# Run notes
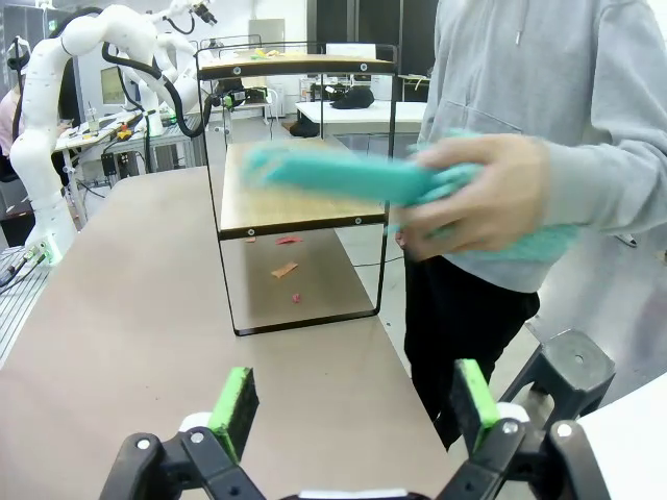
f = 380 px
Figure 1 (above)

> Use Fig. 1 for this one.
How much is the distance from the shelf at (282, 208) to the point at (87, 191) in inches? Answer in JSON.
{"answer_in": 98.0}
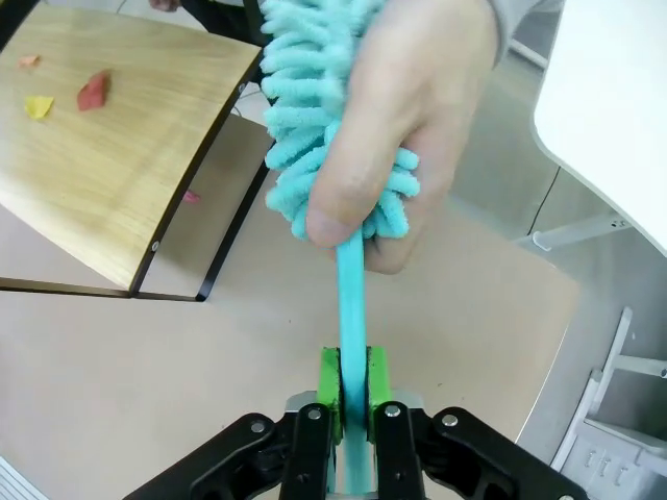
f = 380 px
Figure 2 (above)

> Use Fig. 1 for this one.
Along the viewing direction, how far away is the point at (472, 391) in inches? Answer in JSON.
{"answer_in": 4.4}
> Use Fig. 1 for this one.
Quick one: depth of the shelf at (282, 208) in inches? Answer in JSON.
{"answer_in": 18.3}
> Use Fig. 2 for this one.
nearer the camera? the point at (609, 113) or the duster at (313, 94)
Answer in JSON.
{"answer": "duster at (313, 94)"}
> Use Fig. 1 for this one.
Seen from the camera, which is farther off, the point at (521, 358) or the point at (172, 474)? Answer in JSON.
{"answer": "point at (521, 358)"}
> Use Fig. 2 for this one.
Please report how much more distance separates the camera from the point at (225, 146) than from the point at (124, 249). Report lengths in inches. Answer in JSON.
{"answer_in": 6.9}
